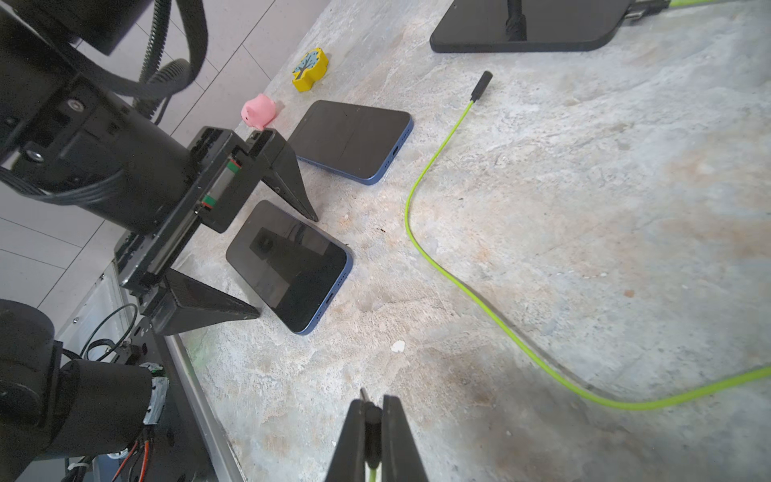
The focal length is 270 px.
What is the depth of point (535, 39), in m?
0.205
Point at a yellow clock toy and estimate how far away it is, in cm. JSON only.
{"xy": [310, 69], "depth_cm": 35.4}
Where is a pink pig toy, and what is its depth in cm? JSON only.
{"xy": [258, 110], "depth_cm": 36.4}
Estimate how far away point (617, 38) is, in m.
0.181
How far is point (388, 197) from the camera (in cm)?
22.2
